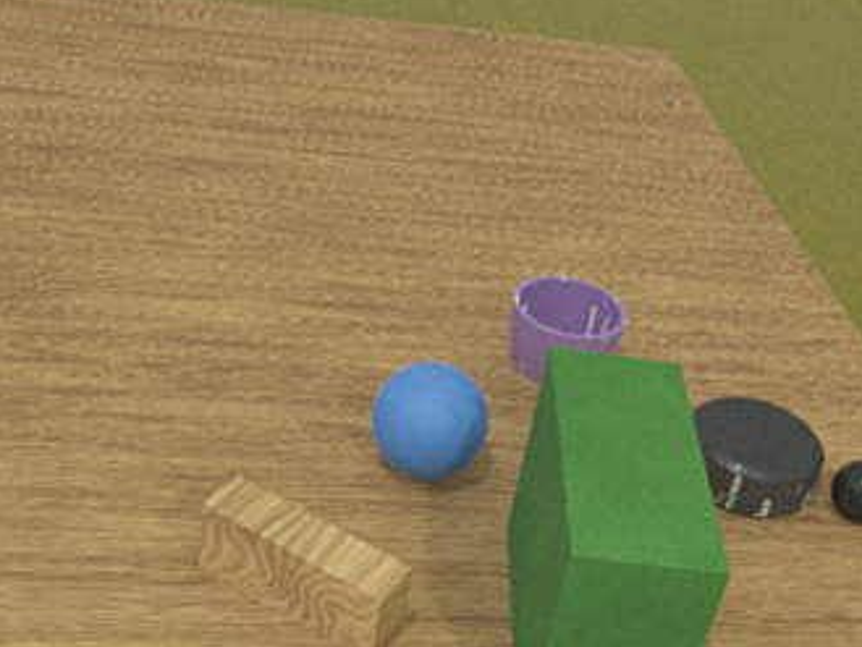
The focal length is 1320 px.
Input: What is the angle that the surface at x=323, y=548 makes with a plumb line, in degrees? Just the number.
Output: 89
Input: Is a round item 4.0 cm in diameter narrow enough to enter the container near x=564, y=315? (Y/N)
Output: Y
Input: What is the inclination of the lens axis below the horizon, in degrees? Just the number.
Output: 32
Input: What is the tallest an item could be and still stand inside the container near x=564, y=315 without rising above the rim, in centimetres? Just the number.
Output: 4.0
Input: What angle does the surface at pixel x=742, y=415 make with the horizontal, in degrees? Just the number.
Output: 0
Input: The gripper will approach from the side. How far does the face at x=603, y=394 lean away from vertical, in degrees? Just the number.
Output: 90
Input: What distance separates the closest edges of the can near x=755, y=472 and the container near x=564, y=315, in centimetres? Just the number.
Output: 7.3
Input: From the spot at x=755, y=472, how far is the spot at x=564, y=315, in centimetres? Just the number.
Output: 20.2
